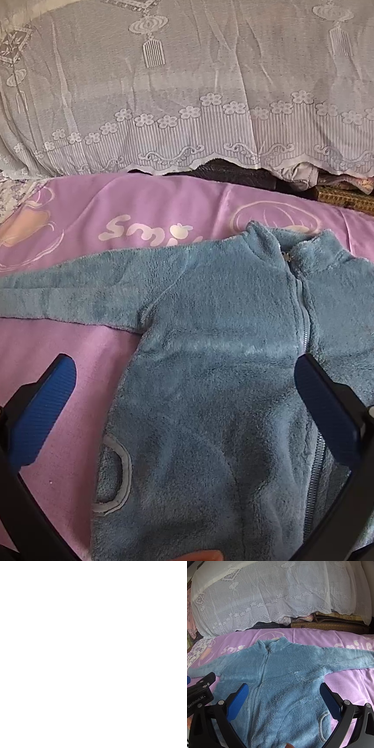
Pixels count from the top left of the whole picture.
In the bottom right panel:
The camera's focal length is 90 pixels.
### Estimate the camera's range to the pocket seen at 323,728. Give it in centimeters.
11.6 centimetres.

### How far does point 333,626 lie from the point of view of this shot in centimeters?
54.5 centimetres.

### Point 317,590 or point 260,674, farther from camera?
Point 317,590.

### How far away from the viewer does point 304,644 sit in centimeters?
38.4 centimetres.

